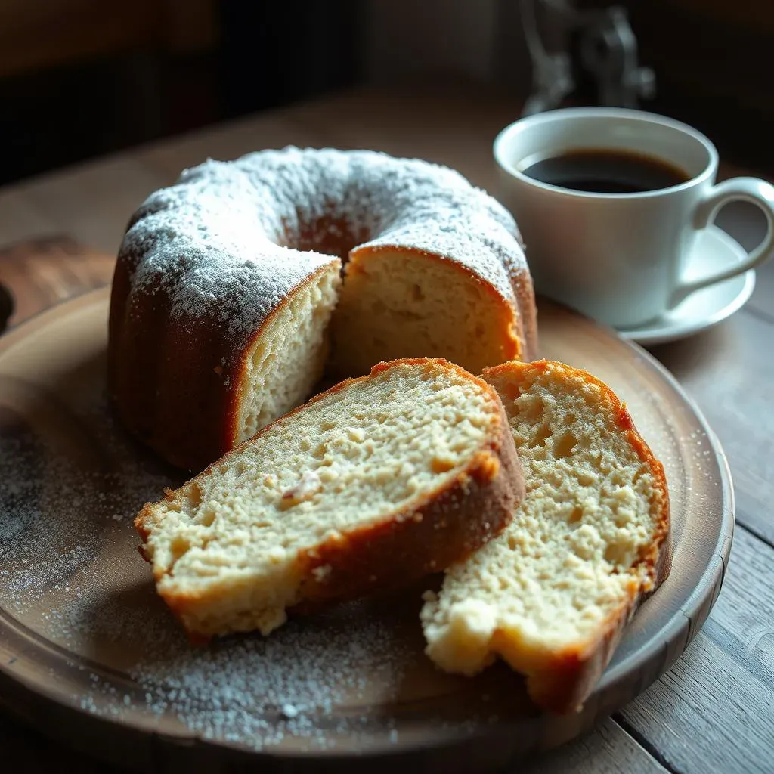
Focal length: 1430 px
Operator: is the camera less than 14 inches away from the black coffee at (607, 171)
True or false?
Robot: false
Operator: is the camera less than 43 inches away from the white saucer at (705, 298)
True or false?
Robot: true
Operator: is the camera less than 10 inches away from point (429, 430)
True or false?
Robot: false
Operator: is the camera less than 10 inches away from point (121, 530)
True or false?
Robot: false
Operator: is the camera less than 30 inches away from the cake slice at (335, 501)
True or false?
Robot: true
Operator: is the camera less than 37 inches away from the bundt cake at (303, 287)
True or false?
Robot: true
